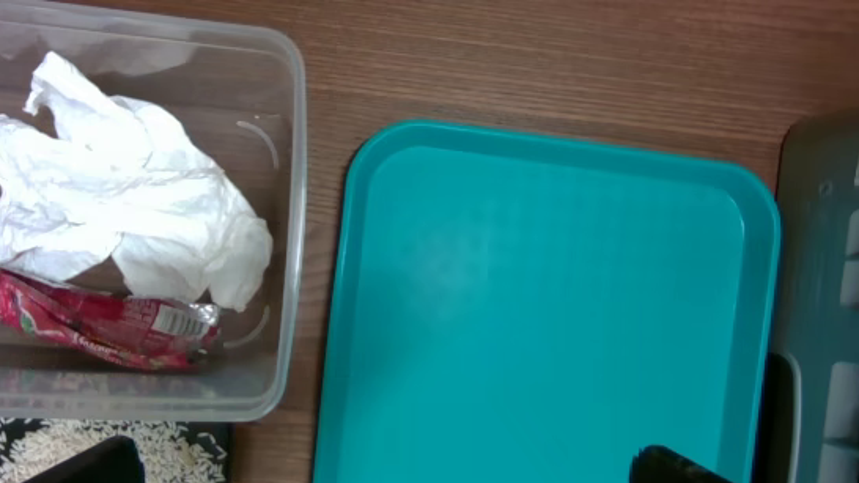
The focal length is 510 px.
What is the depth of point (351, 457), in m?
0.342
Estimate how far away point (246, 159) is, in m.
0.330
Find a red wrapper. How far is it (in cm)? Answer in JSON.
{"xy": [140, 332], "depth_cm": 30.8}
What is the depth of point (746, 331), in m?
0.361
